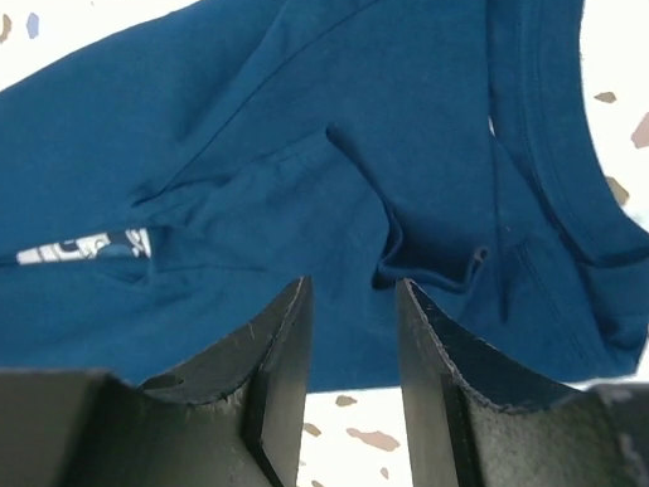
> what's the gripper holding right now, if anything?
nothing, its jaws look empty
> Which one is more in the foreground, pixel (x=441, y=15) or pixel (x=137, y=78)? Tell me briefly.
Should be pixel (x=441, y=15).
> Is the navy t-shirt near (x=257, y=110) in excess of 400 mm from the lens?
No.
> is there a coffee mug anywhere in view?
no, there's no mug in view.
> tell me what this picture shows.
two dark gripper fingers are over a rumpled navy blue garment spread on a white surface with brown and grey speckles.
